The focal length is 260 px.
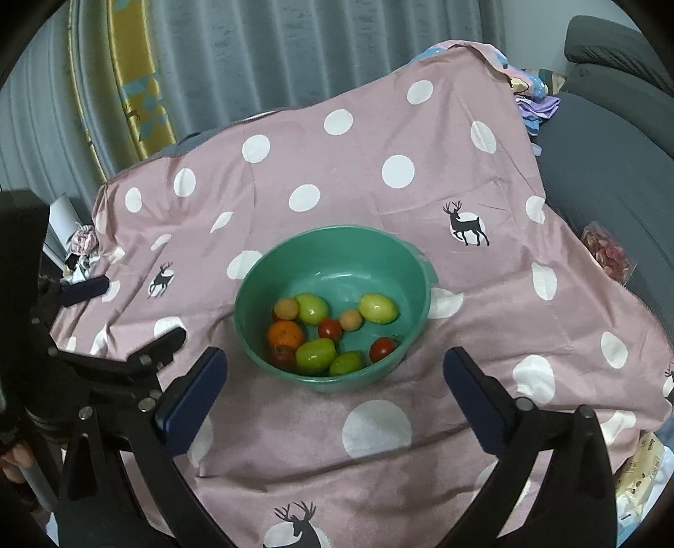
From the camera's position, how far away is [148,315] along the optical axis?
0.368 metres

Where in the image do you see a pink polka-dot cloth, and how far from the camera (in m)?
(421, 197), 0.466 m

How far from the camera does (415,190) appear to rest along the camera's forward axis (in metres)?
0.471

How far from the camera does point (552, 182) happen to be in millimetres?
373

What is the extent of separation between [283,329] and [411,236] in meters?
0.270

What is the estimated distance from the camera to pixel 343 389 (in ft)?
0.747

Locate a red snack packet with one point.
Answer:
(607, 252)

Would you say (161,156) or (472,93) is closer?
(472,93)

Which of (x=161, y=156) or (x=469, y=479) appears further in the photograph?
(x=161, y=156)

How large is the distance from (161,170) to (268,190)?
1.010 feet

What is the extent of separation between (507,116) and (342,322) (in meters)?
0.503

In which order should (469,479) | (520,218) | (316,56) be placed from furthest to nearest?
1. (316,56)
2. (520,218)
3. (469,479)

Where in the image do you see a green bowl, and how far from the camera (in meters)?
(415, 278), 0.272 meters

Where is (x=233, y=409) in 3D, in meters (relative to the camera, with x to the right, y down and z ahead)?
(-0.116, 0.148, 0.241)

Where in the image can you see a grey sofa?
(610, 139)

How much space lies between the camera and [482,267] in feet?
1.175

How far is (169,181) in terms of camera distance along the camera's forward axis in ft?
1.706

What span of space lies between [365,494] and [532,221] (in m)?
0.509

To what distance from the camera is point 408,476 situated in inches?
6.73

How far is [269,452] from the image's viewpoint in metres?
0.207

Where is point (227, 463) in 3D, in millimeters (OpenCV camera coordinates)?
(-110, 187, 187)
